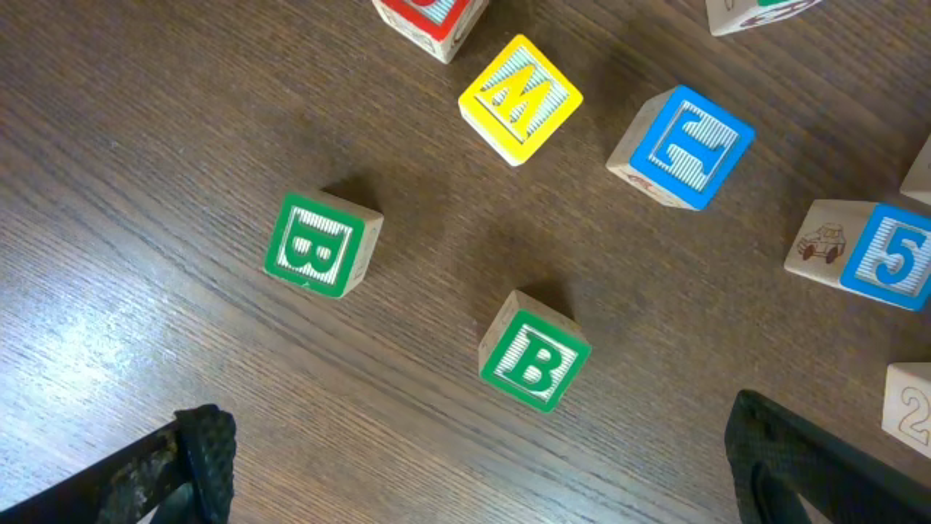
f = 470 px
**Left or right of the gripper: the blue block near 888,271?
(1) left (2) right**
2

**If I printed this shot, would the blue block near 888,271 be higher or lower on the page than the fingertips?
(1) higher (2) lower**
1

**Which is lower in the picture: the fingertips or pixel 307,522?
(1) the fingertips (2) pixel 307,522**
2

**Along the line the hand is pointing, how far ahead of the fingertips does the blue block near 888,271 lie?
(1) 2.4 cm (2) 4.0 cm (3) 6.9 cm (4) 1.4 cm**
3

